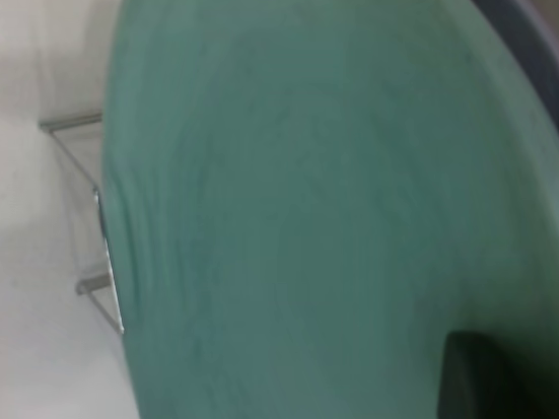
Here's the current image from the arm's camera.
The z-distance from the camera to the spot at pixel 55,289 is 32.1 cm.
Looking through the camera, the spot at pixel 102,80 is about 31.2 cm away.
The camera sees the spot at pixel 61,199 at a depth of 31.4 cm.
The spot at pixel 59,311 appears at a camera distance of 32.4 cm.
